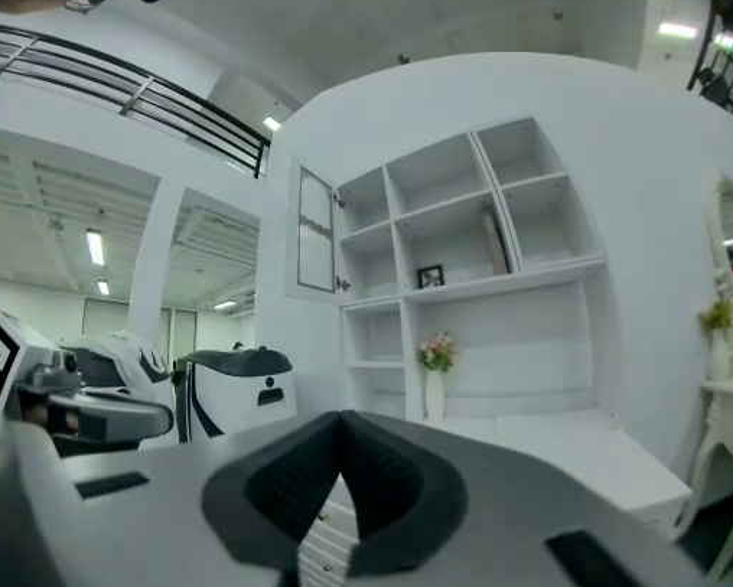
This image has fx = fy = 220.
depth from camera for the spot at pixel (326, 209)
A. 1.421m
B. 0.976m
B. 0.976m
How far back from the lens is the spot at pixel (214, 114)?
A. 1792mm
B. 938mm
A. 1792mm
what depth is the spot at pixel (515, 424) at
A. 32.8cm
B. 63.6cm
B. 63.6cm
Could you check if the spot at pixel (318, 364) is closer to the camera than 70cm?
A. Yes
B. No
B. No
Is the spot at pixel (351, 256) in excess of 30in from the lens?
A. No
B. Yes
B. Yes
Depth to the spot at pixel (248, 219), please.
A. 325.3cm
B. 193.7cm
B. 193.7cm
